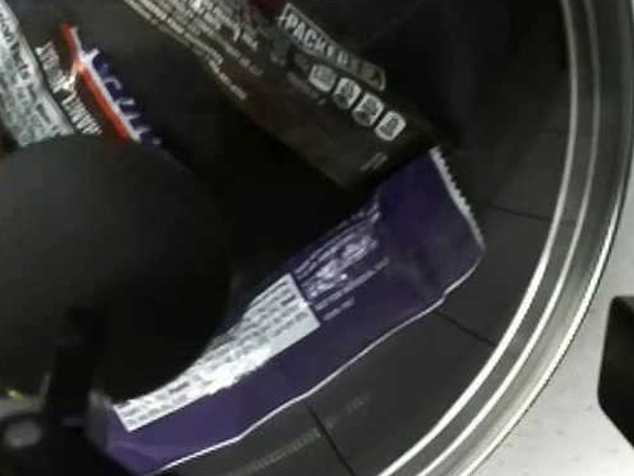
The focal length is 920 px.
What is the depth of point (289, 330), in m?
0.278
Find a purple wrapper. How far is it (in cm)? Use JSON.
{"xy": [384, 265], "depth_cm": 27.8}
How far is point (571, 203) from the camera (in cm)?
25.6
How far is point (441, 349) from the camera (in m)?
0.295
